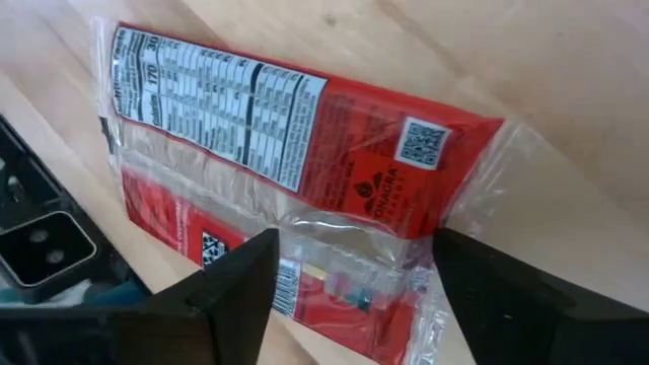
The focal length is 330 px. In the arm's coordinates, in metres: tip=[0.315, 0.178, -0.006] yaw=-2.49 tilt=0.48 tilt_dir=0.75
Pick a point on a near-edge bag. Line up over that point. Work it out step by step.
Near-edge bag: at (294, 193)
Where the gripper would land: (357, 240)
Offset right in the image ≈ -0.021 m
Offset up in the image ≈ 0.016 m
Image right, in the arm's axes = (cos(yaw), sin(yaw)) = (cos(-2.49), sin(-2.49)) = (-0.795, -0.606)
Image up, in the arm's axes = (-sin(yaw), cos(yaw)) = (0.606, -0.795)
Move = offset right × image right + offset up × image up = -0.021 × (-0.795, -0.606) + 0.016 × (0.606, -0.795) = (0.026, 0.000) m
Goal = tip + move = (0.315, 0.178) + (0.026, 0.000) = (0.341, 0.178) m
Distance to move = √(0.026² + 0.000²) = 0.026 m
Lined up already (within 0.02 m)? 0.026 ≥ 0.02, so no
